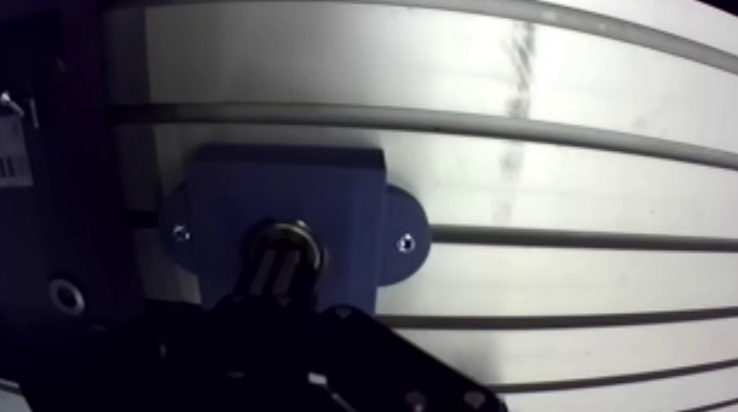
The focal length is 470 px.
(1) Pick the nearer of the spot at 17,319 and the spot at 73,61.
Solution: spot at 73,61
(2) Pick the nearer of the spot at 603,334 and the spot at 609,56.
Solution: spot at 609,56
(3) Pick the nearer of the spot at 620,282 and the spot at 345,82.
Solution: spot at 345,82
